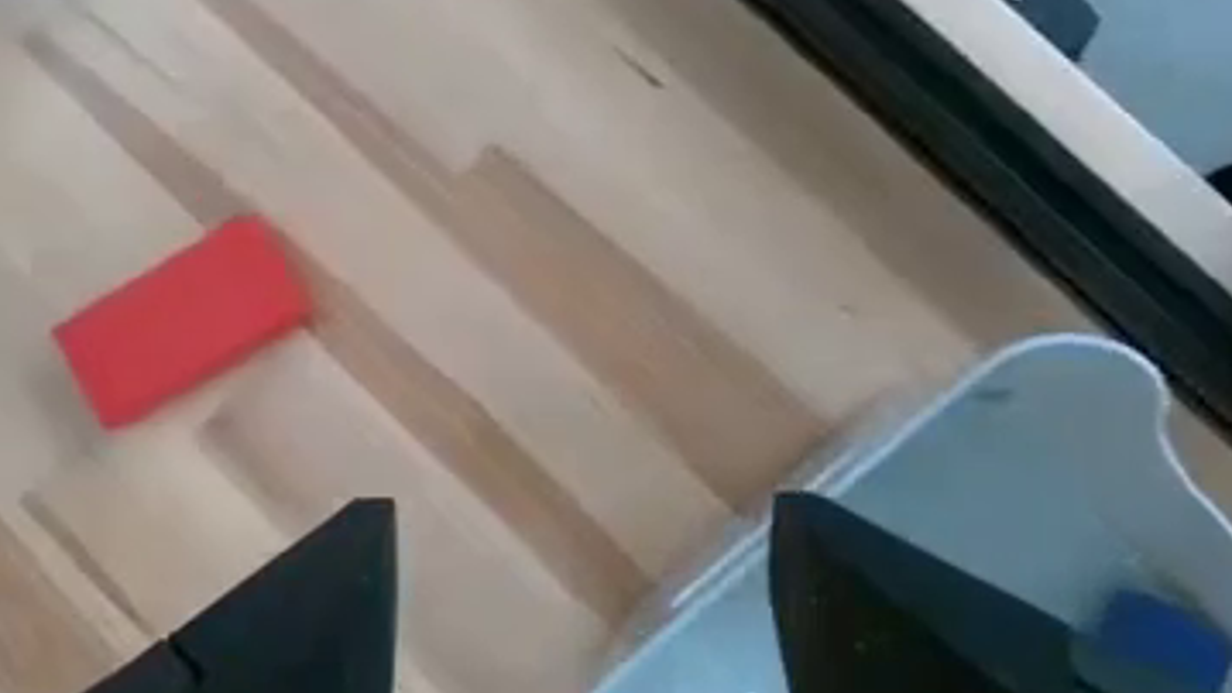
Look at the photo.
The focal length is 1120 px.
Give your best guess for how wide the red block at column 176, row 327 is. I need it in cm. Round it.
Around 3 cm across.
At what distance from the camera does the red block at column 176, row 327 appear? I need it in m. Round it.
About 0.29 m from the camera.
